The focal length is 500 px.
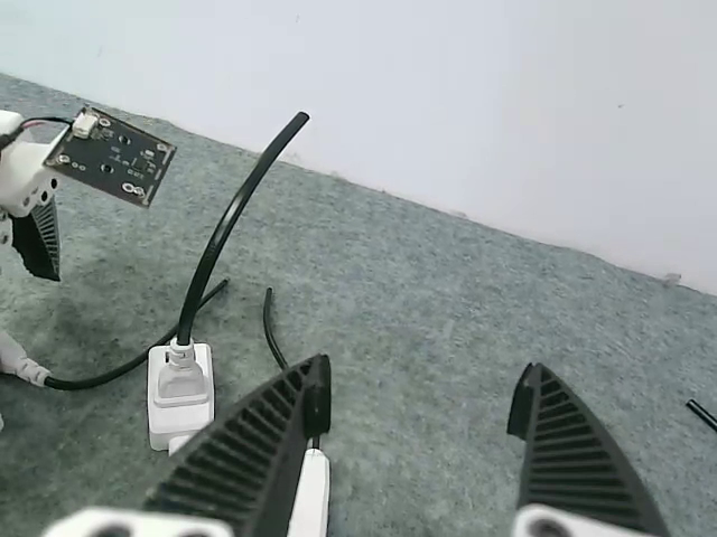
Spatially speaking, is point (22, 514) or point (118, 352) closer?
point (22, 514)

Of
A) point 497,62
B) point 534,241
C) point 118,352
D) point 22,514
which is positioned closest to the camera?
point 22,514

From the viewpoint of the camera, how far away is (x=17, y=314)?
0.28 m

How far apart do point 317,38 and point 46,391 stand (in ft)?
1.09

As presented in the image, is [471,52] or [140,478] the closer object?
[140,478]

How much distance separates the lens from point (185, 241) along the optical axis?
0.36 metres

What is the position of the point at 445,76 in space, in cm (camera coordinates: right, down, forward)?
(6.3, -15.9, 41.6)

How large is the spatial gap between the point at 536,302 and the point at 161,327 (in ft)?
0.88

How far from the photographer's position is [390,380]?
297 mm

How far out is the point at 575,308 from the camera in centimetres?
39.3

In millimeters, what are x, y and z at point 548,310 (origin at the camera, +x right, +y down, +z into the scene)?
(137, 31, 385)

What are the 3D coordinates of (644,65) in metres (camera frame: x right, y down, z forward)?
(0.203, -0.151, 0.373)

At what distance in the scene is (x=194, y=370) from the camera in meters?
0.23

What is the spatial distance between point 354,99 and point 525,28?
0.15 meters

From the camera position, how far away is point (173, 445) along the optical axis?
0.23 m

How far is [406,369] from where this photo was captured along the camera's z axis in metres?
0.31

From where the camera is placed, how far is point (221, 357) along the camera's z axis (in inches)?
11.28

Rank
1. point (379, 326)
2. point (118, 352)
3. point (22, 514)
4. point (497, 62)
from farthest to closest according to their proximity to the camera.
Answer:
point (497, 62) → point (379, 326) → point (118, 352) → point (22, 514)

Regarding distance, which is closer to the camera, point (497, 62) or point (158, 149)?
point (158, 149)

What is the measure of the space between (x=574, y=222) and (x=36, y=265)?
409 mm

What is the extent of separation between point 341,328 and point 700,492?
224mm

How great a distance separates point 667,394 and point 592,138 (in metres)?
0.20

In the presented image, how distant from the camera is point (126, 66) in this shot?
49.1cm
